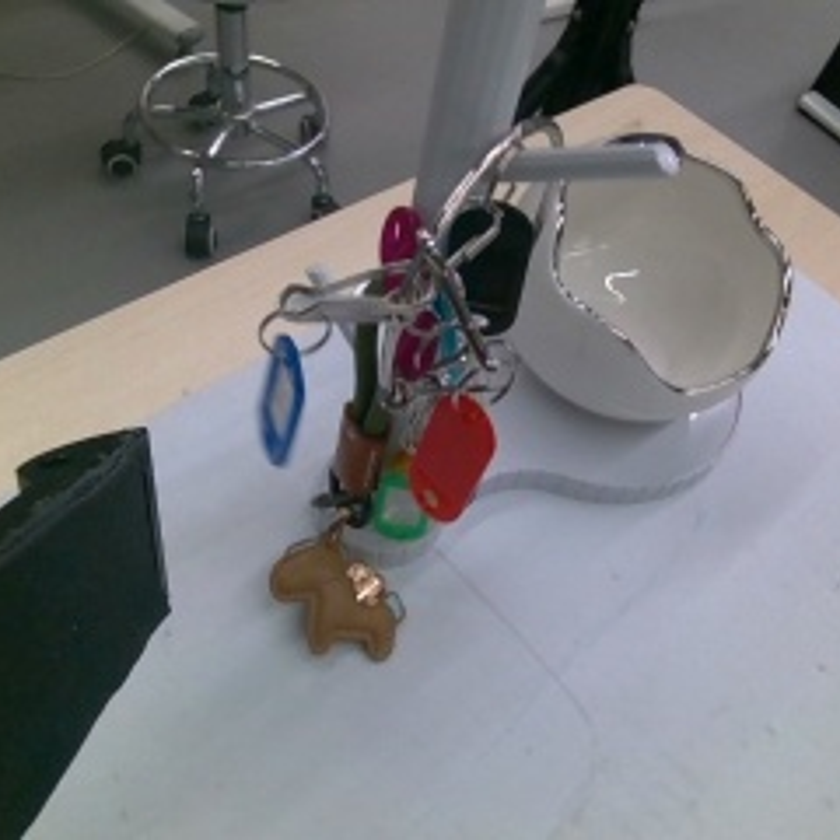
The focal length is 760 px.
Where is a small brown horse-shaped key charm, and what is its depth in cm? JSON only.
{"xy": [351, 614], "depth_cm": 29.7}
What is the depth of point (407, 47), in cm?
173.6
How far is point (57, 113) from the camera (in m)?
1.39
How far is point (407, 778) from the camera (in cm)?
27.6
